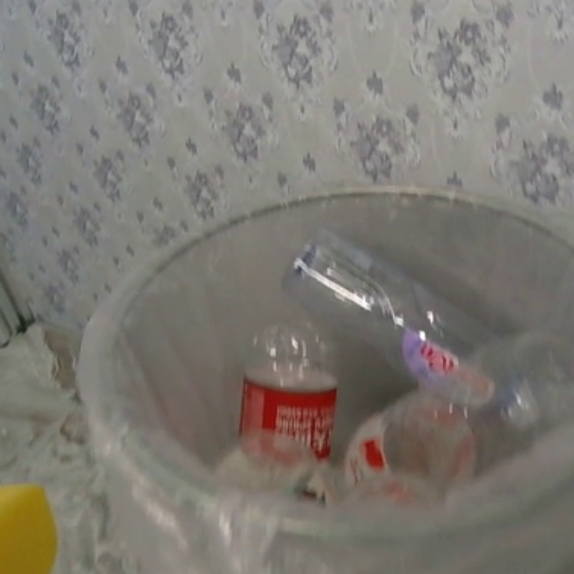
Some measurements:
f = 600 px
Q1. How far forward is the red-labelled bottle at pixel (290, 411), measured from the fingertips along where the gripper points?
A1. 24.3 cm

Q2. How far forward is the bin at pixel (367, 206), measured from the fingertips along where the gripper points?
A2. 32.0 cm

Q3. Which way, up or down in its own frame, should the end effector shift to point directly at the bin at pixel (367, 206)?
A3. Down

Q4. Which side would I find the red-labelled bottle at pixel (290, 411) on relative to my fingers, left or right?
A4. Left

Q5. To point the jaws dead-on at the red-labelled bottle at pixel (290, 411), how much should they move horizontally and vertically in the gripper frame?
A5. Left: 3.1 cm; down: 16.7 cm

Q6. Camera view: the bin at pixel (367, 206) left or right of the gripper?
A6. Right

